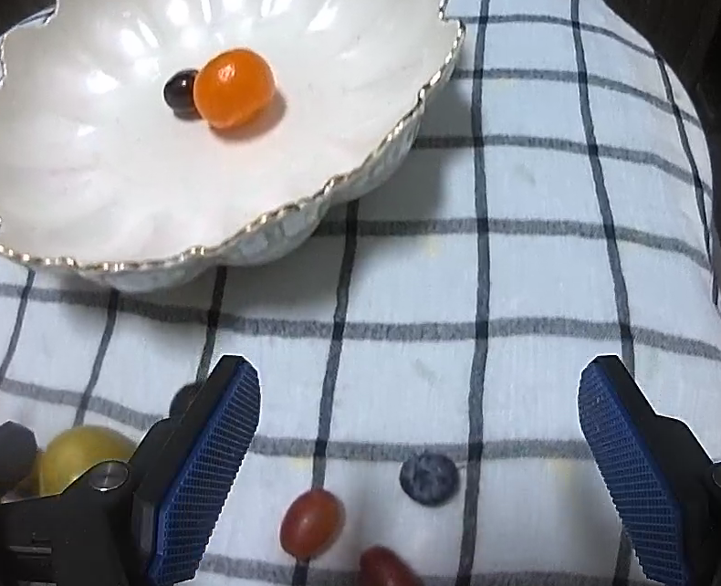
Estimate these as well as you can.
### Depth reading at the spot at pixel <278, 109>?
30.0 centimetres

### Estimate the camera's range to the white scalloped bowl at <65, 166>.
29.4 centimetres

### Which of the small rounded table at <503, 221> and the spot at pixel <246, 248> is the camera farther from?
the small rounded table at <503, 221>

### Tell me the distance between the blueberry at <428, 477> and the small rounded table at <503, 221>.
12.5 centimetres

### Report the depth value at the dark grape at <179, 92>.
29.0 centimetres

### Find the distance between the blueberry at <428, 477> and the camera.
19.4 centimetres

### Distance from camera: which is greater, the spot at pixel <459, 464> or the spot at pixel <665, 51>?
the spot at pixel <665, 51>

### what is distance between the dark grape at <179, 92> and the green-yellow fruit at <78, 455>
20.1 centimetres

